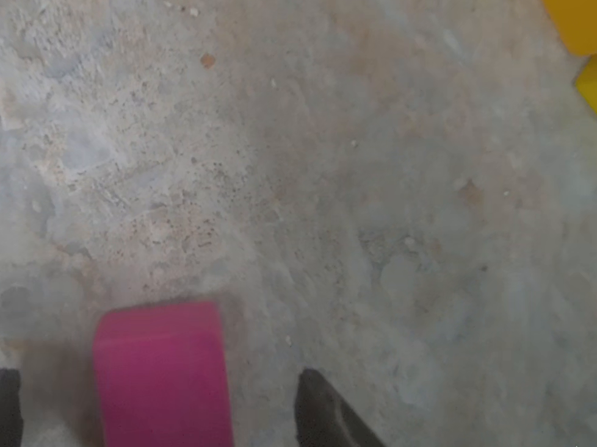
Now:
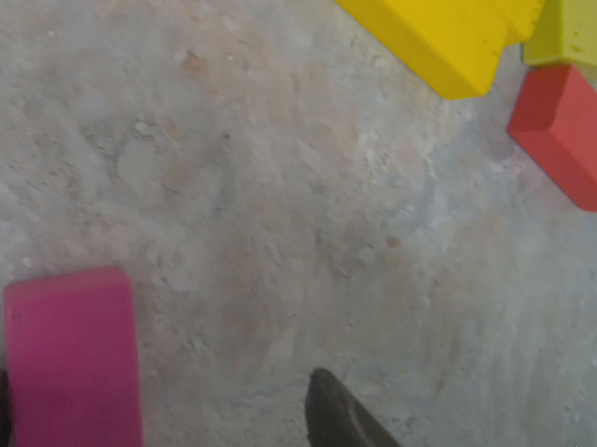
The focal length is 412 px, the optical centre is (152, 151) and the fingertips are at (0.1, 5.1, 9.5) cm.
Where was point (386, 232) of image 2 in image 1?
out of view
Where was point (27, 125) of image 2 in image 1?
[316, 220]
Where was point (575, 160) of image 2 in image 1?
out of view
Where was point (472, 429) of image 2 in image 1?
out of view
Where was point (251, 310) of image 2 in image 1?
[467, 441]
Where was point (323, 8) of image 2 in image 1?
out of view
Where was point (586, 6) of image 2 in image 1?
out of view
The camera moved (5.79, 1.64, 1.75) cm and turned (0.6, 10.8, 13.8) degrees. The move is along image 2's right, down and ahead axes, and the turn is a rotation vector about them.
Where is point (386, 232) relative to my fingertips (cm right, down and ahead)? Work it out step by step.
Same point in image 1: out of view, so can't triangulate
Estimated depth: about 14.4 cm
Right of the camera: about 8.2 cm
Down from the camera: about 2.6 cm
From the fingertips = (right, down, depth) - fingertips = (8.2, 2.6, 14.4) - (0.1, 5.1, 9.5) = (8.1, -2.5, 4.9) cm
Would the fingertips close on that exact spot? no
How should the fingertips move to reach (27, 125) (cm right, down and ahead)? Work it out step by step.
Same point in image 1: (316, 220)
Lens distortion: small
With the camera's turn undone = (316, 220) rotated by (-0.6, -10.8, -13.8) degrees = (244, 190)
Disparity in x = 244 - 27 = 217 px
Pixels from centre = 244 - 152 = 92 px
Depth = (focal length * move right - pixels from centre * move ahead) / disparity = (412 * 5.79 - 92 * 1.75) / 217 = (2385.48 - 161) / 217 = 2224.48 / 217 = 10.3 cm
Right of the camera = (x - centre x) * depth / focal length = (27 - 152) * 10.3 / 412 = -3.1 cm
Down from the camera = (y - centre y) * depth / focal length = (125 - 151) * 10.3 / 412 = -0.7 cm
From the fingertips = (right, down, depth) - fingertips = (-3.1, -0.7, 10.3) - (0.1, 5.1, 9.5) = (-3.2, -5.8, 0.8) cm
Would the fingertips close on that exact spot? no
